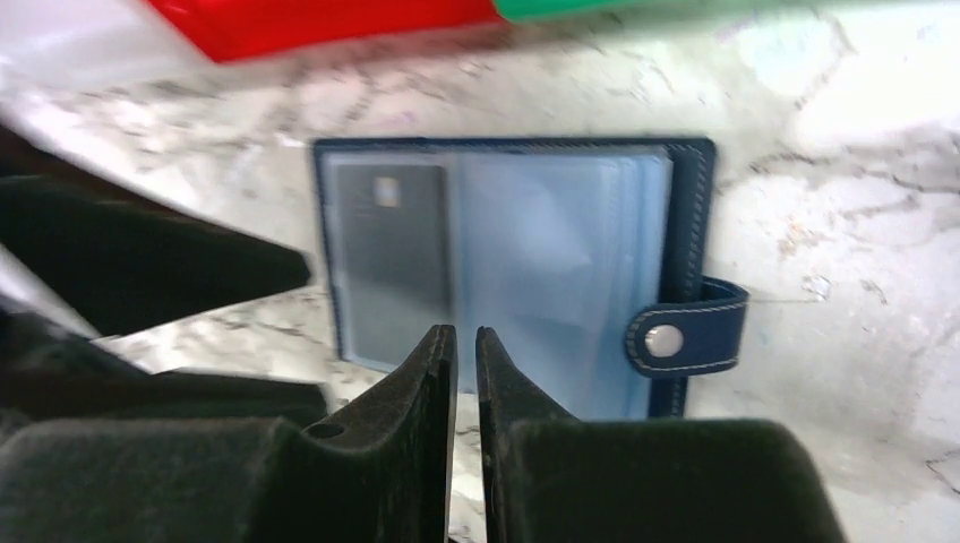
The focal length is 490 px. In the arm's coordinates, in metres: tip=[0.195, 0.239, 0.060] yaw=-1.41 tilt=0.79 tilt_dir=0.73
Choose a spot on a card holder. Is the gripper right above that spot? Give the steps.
Card holder: at (541, 246)
Spot straight below the gripper: (505, 312)
Offset right in the picture ≈ 0.014 m
Offset up in the picture ≈ 0.024 m
Picture right, in the arm's axes = (cos(yaw), sin(yaw)) = (cos(-1.41), sin(-1.41)) = (0.160, -0.987)
Picture up, in the arm's axes = (-sin(yaw), cos(yaw)) = (0.987, 0.160)
Move = offset right × picture right + offset up × picture up = 0.014 × (0.160, -0.987) + 0.024 × (0.987, 0.160) = (0.026, -0.010) m
Target = tip + move = (0.195, 0.239) + (0.026, -0.010) = (0.221, 0.229) m
Length of the move = √(0.026² + (-0.010)²) = 0.028 m
Lined up (within 0.02 m)? 0.028 ≥ 0.02, so no
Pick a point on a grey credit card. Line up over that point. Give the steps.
Grey credit card: at (391, 197)
Spot straight below the gripper: (505, 312)
Offset right in the picture ≈ -0.049 m
Offset up in the picture ≈ 0.038 m
Picture right, in the arm's axes = (cos(yaw), sin(yaw)) = (cos(-1.41), sin(-1.41)) = (0.160, -0.987)
Picture up, in the arm's axes = (-sin(yaw), cos(yaw)) = (0.987, 0.160)
Move = offset right × picture right + offset up × picture up = -0.049 × (0.160, -0.987) + 0.038 × (0.987, 0.160) = (0.030, 0.054) m
Target = tip + move = (0.195, 0.239) + (0.030, 0.054) = (0.225, 0.293) m
Length of the move = √(0.030² + 0.054²) = 0.062 m
Already lined up (within 0.02 m)? 0.062 ≥ 0.02, so no
